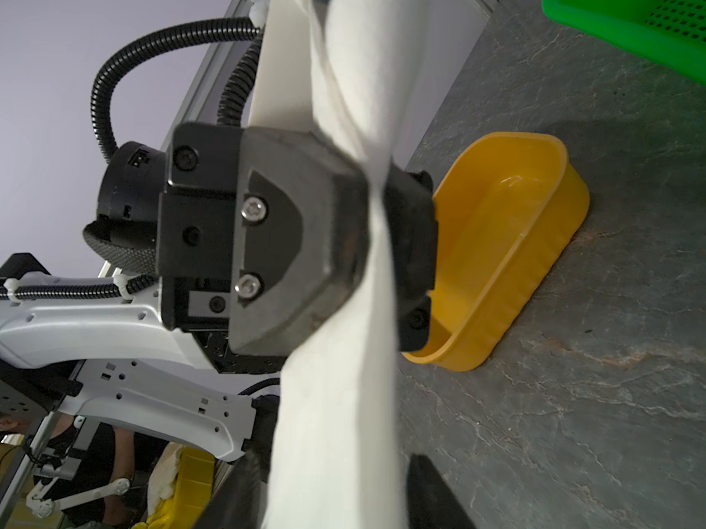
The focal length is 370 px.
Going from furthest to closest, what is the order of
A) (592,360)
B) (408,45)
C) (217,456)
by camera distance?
(217,456) → (592,360) → (408,45)

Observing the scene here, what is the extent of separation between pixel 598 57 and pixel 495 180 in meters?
0.166

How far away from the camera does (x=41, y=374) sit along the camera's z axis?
1.020 ft

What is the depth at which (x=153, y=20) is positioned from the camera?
56.1 cm

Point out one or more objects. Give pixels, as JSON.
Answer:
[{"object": "paper napkin", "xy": [335, 405]}]

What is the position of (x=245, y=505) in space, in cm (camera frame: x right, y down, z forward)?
(-2.2, 4.6, 7.3)

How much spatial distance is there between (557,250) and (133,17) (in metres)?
0.665

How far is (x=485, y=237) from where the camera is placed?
0.453 metres

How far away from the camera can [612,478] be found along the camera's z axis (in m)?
0.260

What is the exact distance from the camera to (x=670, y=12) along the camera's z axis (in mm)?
381

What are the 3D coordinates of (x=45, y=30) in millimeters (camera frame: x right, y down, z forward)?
(-462, -329, 526)

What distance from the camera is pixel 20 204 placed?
573 mm

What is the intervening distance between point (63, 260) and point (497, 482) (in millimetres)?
717

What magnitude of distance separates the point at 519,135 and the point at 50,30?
0.674m

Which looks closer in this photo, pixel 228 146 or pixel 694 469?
pixel 228 146

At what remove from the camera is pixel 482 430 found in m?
0.354

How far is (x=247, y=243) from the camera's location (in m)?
0.106

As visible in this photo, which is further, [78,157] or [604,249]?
[78,157]
